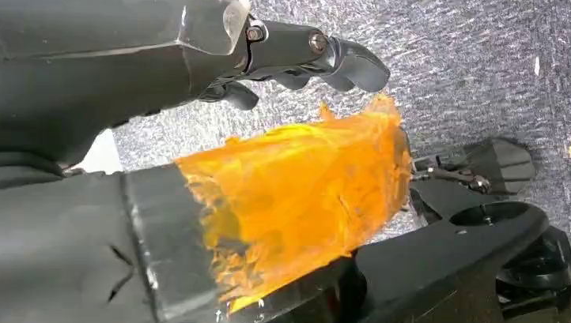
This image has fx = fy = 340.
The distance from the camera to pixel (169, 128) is ninety-three centimetres.
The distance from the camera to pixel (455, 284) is thirteen centimetres.
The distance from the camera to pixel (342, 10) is fifty-nine centimetres.
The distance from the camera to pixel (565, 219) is forty-five centimetres.
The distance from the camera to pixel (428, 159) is fifty-two centimetres.
